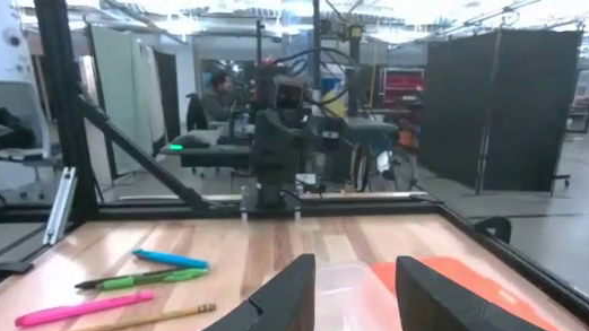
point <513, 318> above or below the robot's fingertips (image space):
below
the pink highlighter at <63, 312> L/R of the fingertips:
left
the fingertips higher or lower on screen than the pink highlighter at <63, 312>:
higher
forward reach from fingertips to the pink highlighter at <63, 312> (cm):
24.8
